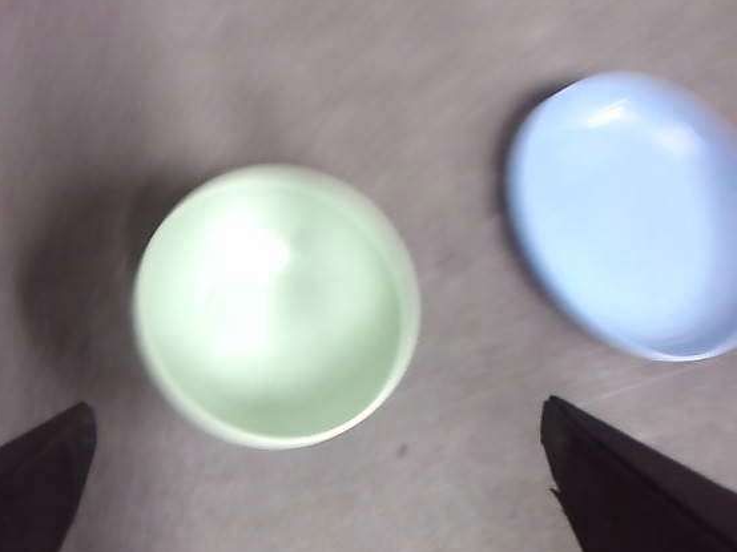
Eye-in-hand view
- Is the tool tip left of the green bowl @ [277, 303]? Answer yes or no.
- no
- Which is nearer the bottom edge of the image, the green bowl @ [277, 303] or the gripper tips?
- the gripper tips
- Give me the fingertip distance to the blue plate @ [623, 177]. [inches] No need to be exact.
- 15 inches
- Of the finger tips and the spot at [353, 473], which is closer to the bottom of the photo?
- the spot at [353, 473]
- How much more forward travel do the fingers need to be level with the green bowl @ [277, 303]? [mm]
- 210 millimeters
